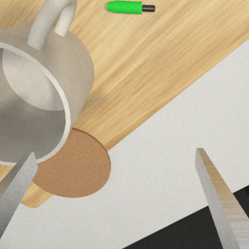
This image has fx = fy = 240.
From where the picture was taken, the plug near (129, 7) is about 0.189 m away.
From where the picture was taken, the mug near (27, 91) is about 0.238 m away.
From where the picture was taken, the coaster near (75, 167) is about 0.283 m away.
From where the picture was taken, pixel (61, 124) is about 0.213 m away.
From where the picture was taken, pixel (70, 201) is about 0.320 m away.
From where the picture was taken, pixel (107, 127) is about 0.258 m away.
